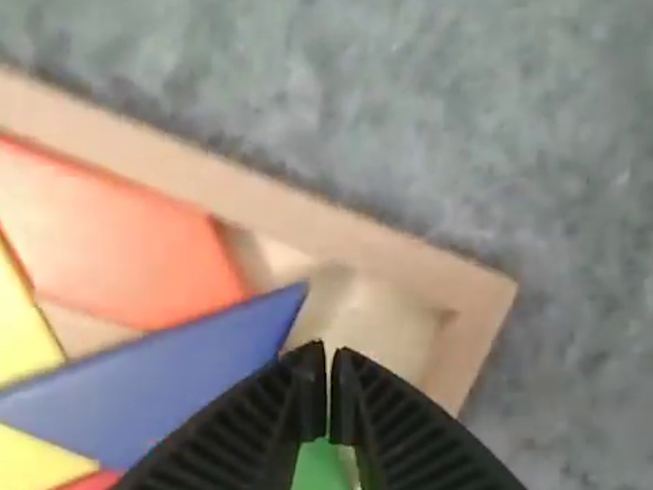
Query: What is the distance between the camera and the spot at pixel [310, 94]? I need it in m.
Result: The depth is 0.137 m.
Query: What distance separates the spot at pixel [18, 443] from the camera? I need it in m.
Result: It's about 0.139 m away.
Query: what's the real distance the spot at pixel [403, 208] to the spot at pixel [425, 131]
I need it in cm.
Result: 1.8 cm
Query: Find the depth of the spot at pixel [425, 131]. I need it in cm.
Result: 13.9 cm from the camera.
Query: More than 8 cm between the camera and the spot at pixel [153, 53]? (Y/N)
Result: Y
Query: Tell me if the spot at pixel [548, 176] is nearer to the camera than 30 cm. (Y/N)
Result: Y
